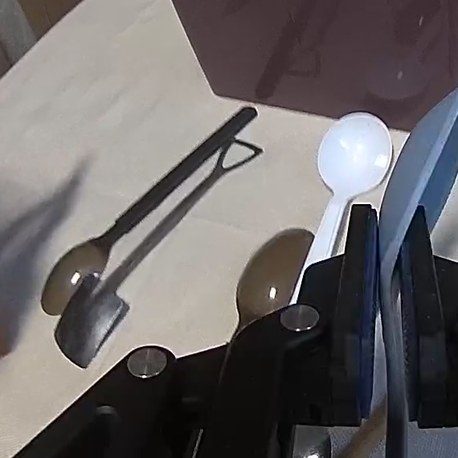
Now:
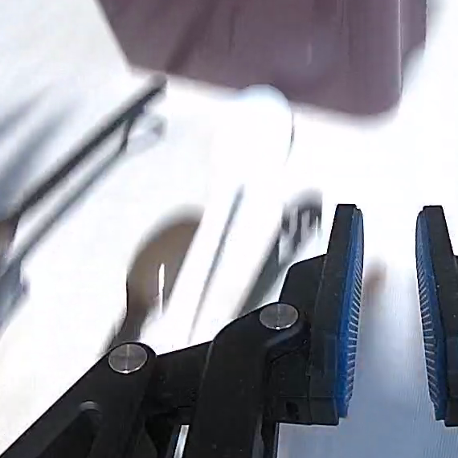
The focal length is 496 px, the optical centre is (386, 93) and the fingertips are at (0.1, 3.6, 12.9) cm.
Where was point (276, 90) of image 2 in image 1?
[372, 112]
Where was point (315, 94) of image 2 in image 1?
[411, 115]
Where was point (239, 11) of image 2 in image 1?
[326, 38]
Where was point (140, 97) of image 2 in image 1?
[234, 121]
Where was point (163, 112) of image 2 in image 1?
[256, 135]
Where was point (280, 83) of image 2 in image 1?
[374, 107]
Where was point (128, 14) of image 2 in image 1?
[213, 43]
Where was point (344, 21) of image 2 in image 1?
[440, 43]
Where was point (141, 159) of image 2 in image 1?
[239, 182]
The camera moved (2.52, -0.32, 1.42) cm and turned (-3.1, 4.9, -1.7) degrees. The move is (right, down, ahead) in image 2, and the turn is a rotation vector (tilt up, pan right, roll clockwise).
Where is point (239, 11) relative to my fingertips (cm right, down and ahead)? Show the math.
In image 1: (326, 38)
Lens distortion: too large to triangulate
Estimated depth ≈ 20.9 cm
Right of the camera ≈ -6.5 cm
Down from the camera ≈ -3.6 cm
Offset = (right, down, depth) − fingertips = (-6.5, -3.6, 20.9) − (0.1, 3.6, 12.9) = (-6.6, -7.2, 8.0) cm
Between the fingers? no
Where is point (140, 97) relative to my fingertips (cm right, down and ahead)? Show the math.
In image 1: (234, 121)
Lens distortion: too large to triangulate
Estimated depth ≈ 25.6 cm
Right of the camera ≈ -14.0 cm
Down from the camera ≈ 0.3 cm
Offset = (right, down, depth) − fingertips = (-14.0, 0.3, 25.6) − (0.1, 3.6, 12.9) = (-14.1, -3.3, 12.7) cm
Between the fingers? no
